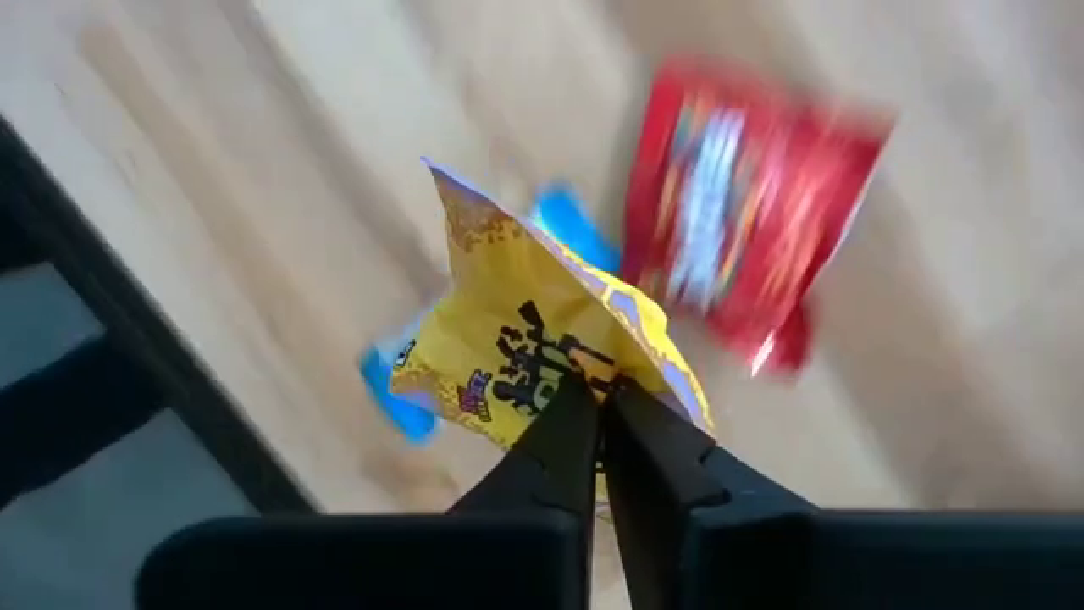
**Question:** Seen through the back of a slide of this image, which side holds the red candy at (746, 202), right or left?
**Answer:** Left

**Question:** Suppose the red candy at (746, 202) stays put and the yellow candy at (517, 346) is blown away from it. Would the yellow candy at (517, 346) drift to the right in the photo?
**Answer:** No

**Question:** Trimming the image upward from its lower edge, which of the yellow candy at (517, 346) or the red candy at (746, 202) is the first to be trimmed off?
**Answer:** The yellow candy

